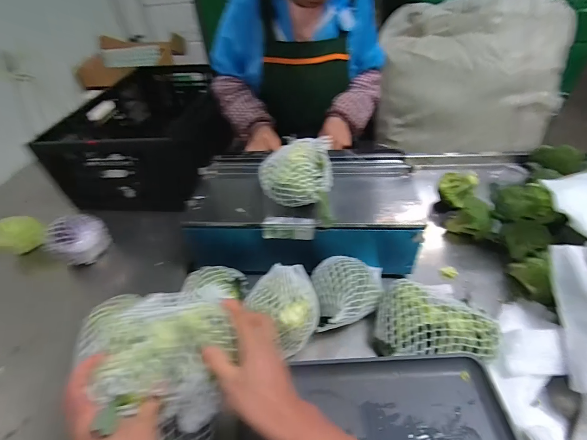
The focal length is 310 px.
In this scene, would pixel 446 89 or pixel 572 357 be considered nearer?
pixel 572 357

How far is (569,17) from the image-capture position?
1.311 meters

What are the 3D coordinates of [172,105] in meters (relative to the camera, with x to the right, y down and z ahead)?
(-0.508, -0.480, 1.280)

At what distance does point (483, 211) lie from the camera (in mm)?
749

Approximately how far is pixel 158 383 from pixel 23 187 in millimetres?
1084

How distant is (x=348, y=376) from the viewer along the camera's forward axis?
417 mm

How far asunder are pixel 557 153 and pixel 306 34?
837mm

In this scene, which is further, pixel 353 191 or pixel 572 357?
pixel 353 191

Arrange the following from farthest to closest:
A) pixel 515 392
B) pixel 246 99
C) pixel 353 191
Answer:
pixel 246 99, pixel 353 191, pixel 515 392

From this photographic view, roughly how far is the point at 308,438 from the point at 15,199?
4.001 feet

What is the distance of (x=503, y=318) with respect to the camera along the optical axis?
62.7cm

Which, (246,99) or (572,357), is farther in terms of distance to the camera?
(246,99)

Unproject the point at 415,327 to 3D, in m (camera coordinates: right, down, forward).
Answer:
(0.213, 0.188, 0.532)

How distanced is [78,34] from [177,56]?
0.502m

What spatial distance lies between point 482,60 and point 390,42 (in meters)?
0.469

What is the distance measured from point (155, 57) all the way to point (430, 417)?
5.689 feet

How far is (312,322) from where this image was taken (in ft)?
1.799

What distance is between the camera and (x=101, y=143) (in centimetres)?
85.2

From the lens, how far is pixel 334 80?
2.909ft

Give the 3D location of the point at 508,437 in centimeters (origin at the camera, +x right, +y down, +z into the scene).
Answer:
(25.5, 25.8, 36.2)

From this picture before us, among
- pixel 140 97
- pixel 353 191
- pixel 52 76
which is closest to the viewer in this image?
pixel 353 191

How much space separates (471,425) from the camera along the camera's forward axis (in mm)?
382

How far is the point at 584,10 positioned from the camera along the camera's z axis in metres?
1.749
